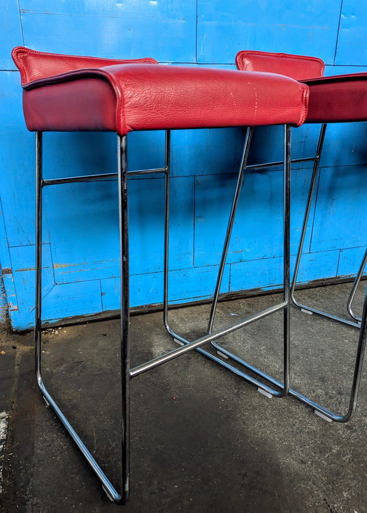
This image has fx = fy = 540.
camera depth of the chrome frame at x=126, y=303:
1.02m.
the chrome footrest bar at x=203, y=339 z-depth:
1.20m.
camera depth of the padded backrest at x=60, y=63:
1.23m.
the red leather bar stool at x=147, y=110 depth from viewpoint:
0.92m.
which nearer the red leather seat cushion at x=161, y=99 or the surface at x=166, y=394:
The red leather seat cushion at x=161, y=99.
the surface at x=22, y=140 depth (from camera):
1.59m.
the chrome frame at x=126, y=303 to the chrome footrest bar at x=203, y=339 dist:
0.25m.
